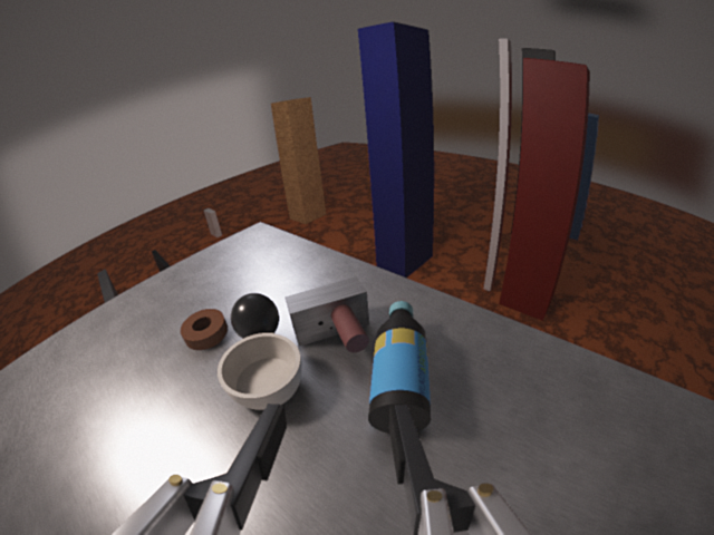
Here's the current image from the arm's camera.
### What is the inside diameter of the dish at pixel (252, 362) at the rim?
9 cm

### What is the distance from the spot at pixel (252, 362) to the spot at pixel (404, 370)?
19 cm

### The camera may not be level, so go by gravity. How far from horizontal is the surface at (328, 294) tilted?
0 deg

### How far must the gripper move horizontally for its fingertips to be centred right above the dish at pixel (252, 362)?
19 cm

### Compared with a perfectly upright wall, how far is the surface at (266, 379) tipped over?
90 deg

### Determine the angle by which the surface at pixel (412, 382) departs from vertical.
68 deg

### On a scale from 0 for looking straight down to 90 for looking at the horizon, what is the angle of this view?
58 deg

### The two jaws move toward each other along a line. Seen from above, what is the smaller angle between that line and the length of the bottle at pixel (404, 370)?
84 deg

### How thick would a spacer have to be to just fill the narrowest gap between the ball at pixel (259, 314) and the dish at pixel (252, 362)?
1 cm

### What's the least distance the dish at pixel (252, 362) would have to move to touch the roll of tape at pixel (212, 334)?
7 cm

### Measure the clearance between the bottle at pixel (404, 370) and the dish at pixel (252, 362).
8 cm

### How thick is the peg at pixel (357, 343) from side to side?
3 cm

